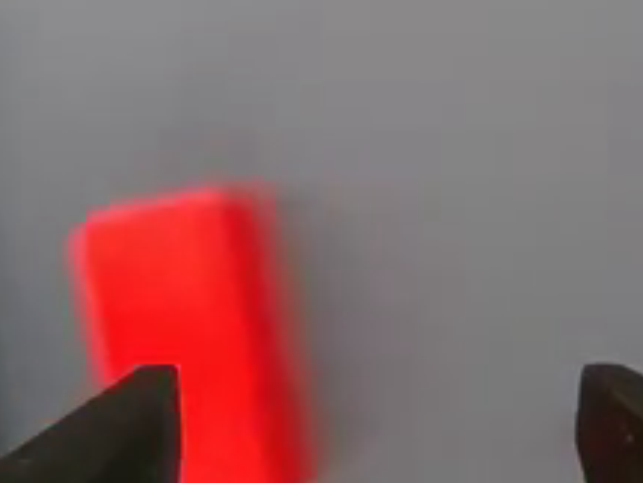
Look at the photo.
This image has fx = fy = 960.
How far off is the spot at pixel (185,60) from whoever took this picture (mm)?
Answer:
186 mm
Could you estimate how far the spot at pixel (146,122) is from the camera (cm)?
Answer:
19.1 cm
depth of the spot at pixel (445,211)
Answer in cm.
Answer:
17.2 cm
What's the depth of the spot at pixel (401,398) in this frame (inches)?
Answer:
7.0 in
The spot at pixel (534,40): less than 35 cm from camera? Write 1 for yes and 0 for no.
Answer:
1
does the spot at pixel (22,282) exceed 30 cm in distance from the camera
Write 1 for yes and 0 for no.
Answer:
0
